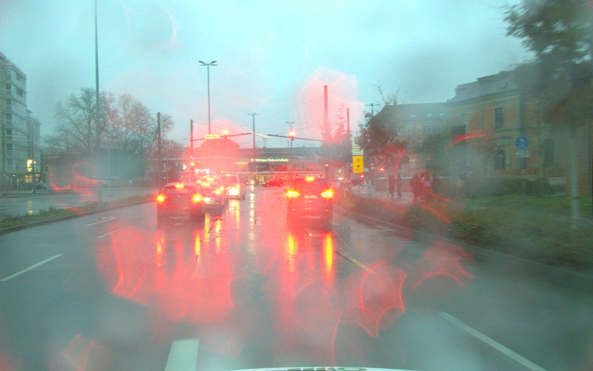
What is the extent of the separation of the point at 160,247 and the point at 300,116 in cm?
1139

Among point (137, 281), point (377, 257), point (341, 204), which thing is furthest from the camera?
point (341, 204)

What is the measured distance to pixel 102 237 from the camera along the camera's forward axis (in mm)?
13658

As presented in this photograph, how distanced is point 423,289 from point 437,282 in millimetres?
648

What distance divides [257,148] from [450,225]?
39712mm

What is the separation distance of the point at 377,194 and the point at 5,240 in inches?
712

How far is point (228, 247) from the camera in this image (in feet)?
167

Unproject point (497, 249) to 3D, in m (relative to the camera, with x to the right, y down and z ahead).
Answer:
(4.21, 1.38, 10.73)

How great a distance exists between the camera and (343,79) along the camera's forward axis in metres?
26.6

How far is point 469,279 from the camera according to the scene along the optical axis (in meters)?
7.95

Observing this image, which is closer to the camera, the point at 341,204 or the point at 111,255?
the point at 111,255

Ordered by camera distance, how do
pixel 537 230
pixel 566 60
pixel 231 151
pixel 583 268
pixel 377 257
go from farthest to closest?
pixel 231 151 > pixel 377 257 > pixel 537 230 > pixel 566 60 > pixel 583 268

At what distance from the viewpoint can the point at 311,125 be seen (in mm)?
26817

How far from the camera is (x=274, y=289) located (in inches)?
283

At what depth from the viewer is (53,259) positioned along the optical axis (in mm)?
9804

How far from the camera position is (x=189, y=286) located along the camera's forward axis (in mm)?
7473

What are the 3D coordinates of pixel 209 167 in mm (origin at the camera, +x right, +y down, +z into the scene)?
(-9365, -1441, 50874)

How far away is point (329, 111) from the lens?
2682cm

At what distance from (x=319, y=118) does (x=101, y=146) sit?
12.5 metres

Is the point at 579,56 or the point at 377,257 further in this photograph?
the point at 377,257

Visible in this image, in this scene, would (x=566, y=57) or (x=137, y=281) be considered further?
(x=566, y=57)

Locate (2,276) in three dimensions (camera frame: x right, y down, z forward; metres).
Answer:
(-4.87, 1.46, 8.14)

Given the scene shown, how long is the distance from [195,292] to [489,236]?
6.88 meters
